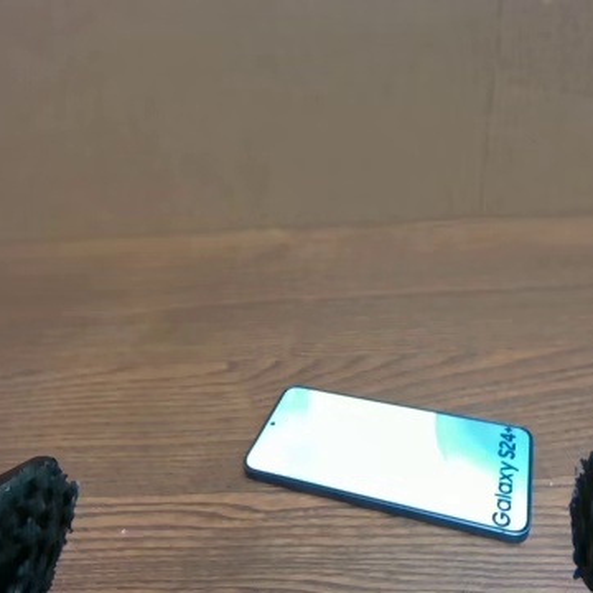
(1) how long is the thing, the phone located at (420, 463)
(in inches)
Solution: 6.1 inches
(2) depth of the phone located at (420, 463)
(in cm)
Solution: 29.9 centimetres
